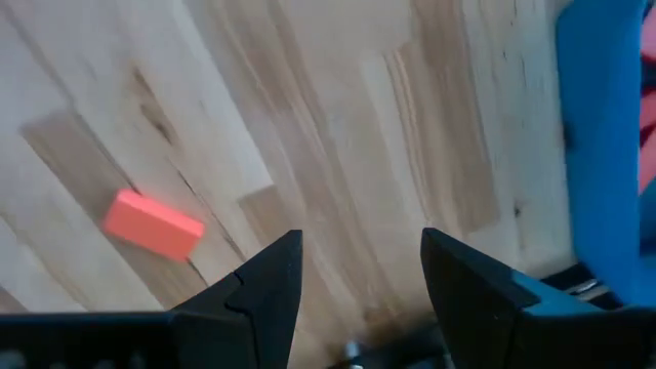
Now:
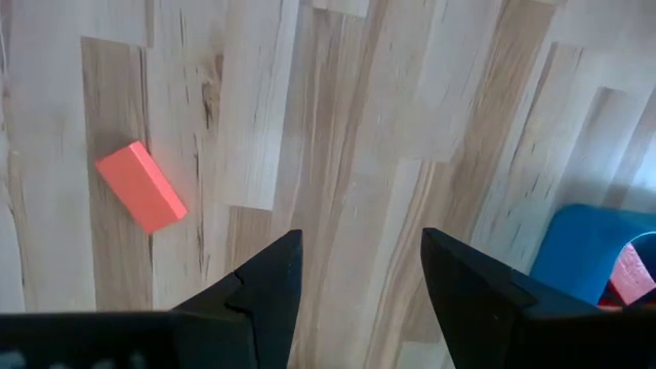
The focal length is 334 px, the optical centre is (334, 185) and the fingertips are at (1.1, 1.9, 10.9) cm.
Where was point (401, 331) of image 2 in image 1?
[460, 226]
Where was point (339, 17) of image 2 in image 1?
out of view
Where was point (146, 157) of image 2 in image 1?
[138, 199]
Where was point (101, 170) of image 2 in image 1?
[112, 229]
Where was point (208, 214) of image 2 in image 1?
[223, 217]
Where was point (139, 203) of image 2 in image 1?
[159, 239]
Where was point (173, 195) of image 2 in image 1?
[183, 217]
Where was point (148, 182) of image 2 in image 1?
[153, 219]
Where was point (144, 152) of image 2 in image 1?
[134, 196]
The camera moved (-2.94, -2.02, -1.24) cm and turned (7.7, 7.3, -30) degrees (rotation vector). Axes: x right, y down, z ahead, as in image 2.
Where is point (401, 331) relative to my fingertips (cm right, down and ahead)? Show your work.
In image 1: (460, 226)
Lens distortion: small
Corrected for the turn = (460, 226) rotated by (-7.7, -7.3, 30) degrees = (370, 316)
Disparity in x = 370 - 401 = -31 px
Pixels from centre = 370 - 334 = 36 px
Depth = (focal length · move right - pixels from centre · move ahead) / disparity = (334 · (-2.94) - 36 · (-1.24)) / (-31) = (-981.96 - (-44.64)) / (-31) = -937.32 / (-31) = 30.2 cm
Right of the camera = (x - centre x) · depth / focal length = (401 - 334) · 30.2 / 334 = 6.1 cm
Down from the camera = (y - centre y) · depth / focal length = (331 - 185) · 30.2 / 334 = 13.2 cm
Offset = (right, down, depth) - fingertips = (6.1, 13.2, 30.2) - (1.1, 1.9, 10.9) = (5.0, 11.3, 19.3) cm
Between the fingers? no
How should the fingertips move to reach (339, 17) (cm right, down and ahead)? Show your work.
In image 1: out of view, so can't triangulate
Depth by eye ≈ 21.5 cm
Right of the camera = (x - centre x) · depth / focal length = (339 - 334) · 21.5 / 334 = 0.3 cm
Down from the camera = (y - centre y) · depth / focal length = (17 - 185) · 21.5 / 334 = -10.8 cm
Offset = (right, down, depth) - fingertips = (0.3, -10.8, 21.5) - (1.1, 1.9, 10.9) = (-0.8, -12.7, 10.6) cm
Between the fingers? no
